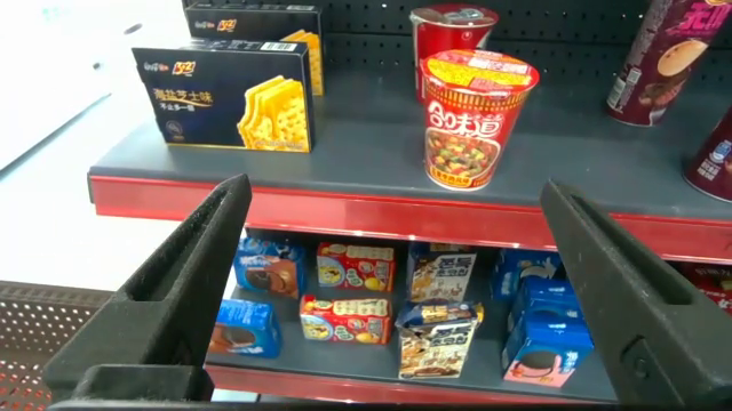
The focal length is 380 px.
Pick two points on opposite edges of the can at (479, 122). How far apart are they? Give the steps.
Actual size: about 12.0 cm
Edges: (479, 50), (479, 187)
Size in pixels = 187 - 50 = 137 px
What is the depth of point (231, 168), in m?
0.356
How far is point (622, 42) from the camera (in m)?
0.515
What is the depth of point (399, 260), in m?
0.719
